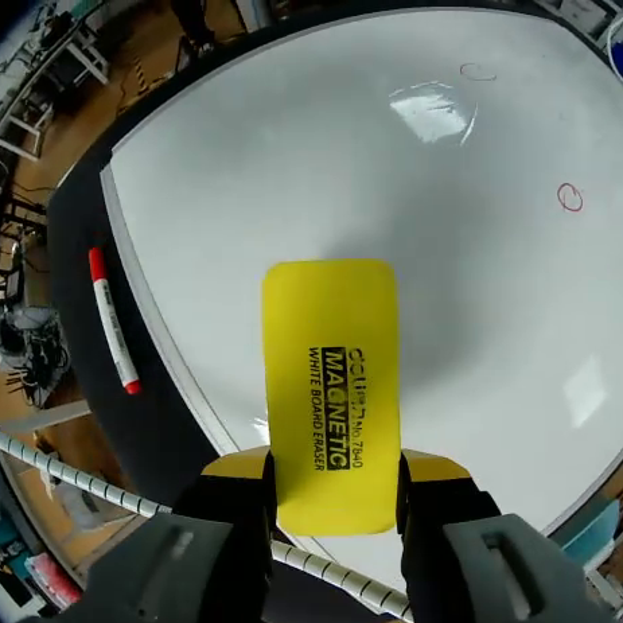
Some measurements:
To reach the yellow eraser seen at (331, 310), the marker seen at (112, 330) would have to move horizontally in the image, toward the right.
toward the yellow eraser seen at (331, 310), the camera-relative depth direction for the marker seen at (112, 330): closer
